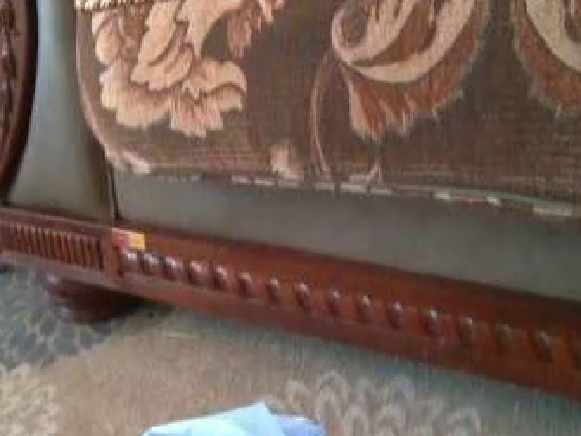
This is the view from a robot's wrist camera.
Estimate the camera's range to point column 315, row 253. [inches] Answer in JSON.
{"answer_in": 28}
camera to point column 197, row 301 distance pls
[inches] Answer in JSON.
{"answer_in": 31}
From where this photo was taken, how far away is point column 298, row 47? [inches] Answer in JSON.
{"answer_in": 21}
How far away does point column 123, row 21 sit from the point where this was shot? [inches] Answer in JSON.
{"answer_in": 24}
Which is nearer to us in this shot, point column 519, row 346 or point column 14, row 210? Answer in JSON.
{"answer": "point column 519, row 346"}
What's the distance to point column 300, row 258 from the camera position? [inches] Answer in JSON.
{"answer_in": 28}
